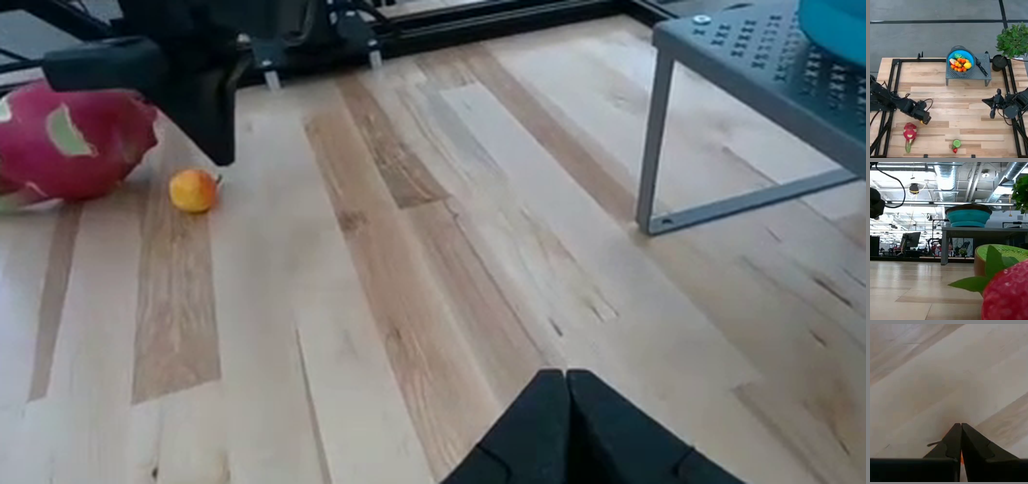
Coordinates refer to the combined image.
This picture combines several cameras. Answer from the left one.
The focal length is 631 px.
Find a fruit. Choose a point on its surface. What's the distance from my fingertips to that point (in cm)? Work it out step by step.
Where the fingertips would meet: at (568, 395), depth ≈ 10.9 cm
Fruit: at (192, 189), depth ≈ 45.5 cm
Ahead = object depth − fingertip depth = 45.5 − 10.9 = 34.6 cm
Right of the fingertips ≈ -23.9 cm
Down from the fingertips ≈ -9.1 cm
Total distance = √(ahead² + right² + down²) = √(34.6² + (-23.9)² + (-9.1)²) = 43.0 cm
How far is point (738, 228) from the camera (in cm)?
42.6
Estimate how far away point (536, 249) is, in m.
0.42
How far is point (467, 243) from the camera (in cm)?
42.6
